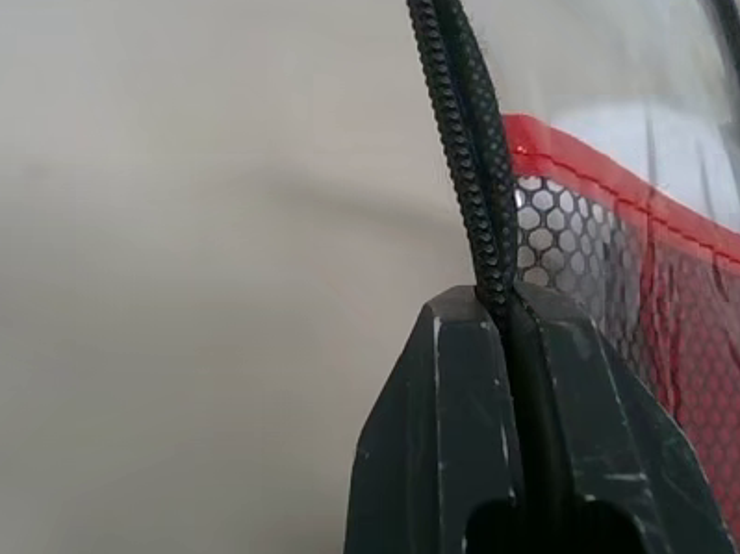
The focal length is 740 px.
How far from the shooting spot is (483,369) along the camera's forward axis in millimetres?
70

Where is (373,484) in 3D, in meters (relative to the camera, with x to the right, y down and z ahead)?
(0.000, 0.018, 0.063)

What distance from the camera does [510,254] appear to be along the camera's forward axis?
83 millimetres

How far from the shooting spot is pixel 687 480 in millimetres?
62

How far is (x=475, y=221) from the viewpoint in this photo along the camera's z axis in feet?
0.277

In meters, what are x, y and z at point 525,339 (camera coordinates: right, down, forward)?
(0.016, 0.006, 0.075)

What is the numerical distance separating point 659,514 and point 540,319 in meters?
0.024

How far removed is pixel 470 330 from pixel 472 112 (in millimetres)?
27

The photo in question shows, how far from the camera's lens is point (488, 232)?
8.4 centimetres

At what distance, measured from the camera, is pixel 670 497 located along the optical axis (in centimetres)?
6.0

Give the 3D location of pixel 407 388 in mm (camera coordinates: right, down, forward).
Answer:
(4, 11, 72)

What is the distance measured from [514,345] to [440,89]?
31 mm

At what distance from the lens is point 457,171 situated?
85mm

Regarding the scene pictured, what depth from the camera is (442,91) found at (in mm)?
85

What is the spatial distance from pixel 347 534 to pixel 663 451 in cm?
2.9

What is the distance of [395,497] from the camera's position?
61 mm
